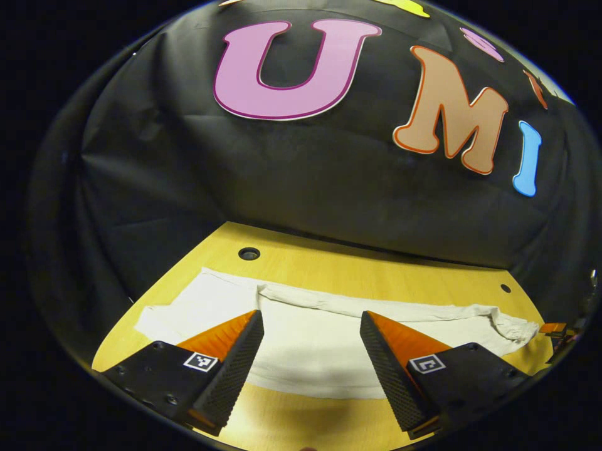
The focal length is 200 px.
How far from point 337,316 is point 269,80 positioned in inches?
19.45

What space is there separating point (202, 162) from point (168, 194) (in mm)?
141

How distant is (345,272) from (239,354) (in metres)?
0.382

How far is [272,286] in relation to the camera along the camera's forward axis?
0.351 metres

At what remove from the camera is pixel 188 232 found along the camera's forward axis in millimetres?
511

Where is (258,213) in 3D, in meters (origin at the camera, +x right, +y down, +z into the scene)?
(-0.103, -0.034, 0.478)

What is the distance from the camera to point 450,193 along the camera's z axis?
0.346 metres

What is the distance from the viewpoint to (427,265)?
47.5 centimetres

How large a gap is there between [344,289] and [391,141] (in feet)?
1.129

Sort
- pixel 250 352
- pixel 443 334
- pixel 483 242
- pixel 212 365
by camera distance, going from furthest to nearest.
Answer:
pixel 483 242, pixel 443 334, pixel 250 352, pixel 212 365

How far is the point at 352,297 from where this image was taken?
355 mm

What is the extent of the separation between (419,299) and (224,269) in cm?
44.0

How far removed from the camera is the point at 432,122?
0.868 feet

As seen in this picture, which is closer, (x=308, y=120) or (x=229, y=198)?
(x=308, y=120)

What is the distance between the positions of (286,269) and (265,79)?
0.442 metres

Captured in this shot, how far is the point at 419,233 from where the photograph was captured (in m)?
0.428

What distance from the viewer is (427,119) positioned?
0.864ft

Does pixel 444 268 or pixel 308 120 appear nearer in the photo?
pixel 308 120

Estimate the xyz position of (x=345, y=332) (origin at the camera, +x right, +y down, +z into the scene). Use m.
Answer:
(0.071, 0.205, 0.286)

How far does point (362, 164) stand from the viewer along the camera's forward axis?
35.1cm

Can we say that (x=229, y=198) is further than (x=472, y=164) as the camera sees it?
Yes

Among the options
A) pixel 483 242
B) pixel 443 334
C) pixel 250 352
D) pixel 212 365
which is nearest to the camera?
pixel 212 365

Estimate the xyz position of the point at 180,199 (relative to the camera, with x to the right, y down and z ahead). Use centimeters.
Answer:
(-31.9, -7.8, 46.1)
